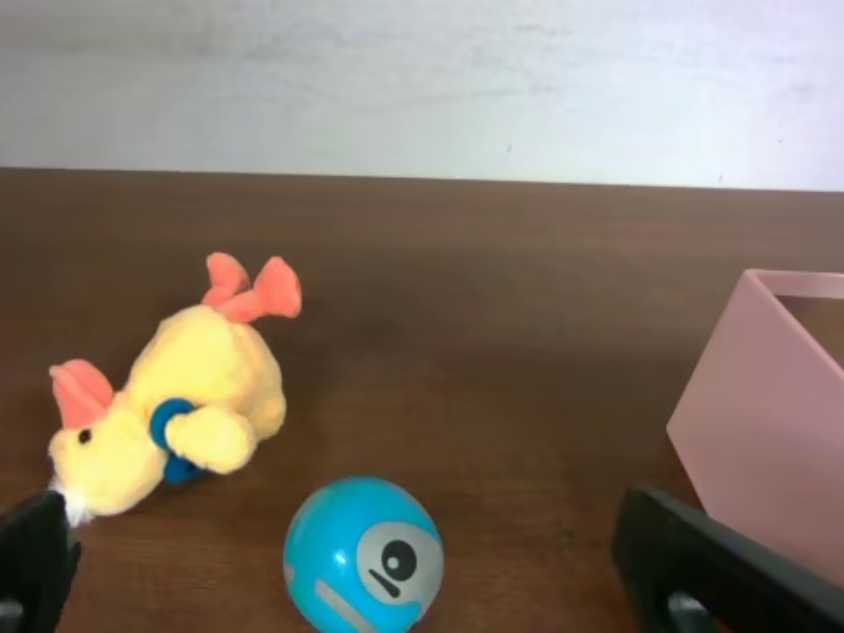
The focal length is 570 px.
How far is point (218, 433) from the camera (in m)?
0.238
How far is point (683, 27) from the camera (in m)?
0.507
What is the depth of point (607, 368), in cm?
35.4
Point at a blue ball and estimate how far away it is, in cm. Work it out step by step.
Pixel: (361, 561)
Opposite edges: (283, 555), (442, 555)
Size in pixels = 442 - 283 = 159 px
Physical size ≈ 5.5 cm
Distance from the camera = focal length · physical size / size in pixels = 570 · 5.5 / 159 = 19.7 cm
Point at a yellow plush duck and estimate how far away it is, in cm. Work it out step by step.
Pixel: (197, 407)
Opposite edges: (53, 483), (300, 309)
Size in pixels = √((300 - 53)² + (483 - 309)²) = 302 px
Physical size ≈ 13.3 cm
Distance from the camera = focal length · physical size / size in pixels = 570 · 13.3 / 302 = 25.1 cm
